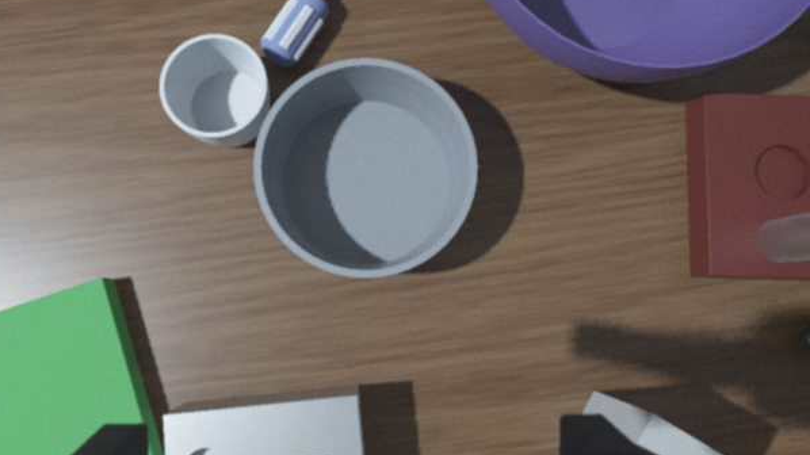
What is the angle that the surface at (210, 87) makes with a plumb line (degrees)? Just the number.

89

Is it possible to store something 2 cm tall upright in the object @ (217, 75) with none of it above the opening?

yes

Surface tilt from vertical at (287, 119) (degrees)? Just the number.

7

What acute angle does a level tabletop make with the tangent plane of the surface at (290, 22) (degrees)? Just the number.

6

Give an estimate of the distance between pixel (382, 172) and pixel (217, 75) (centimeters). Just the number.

10

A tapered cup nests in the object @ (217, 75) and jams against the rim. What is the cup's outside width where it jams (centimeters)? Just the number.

5

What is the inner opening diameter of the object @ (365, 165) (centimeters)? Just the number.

10

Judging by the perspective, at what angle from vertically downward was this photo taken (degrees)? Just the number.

7

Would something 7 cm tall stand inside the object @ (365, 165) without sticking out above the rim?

no

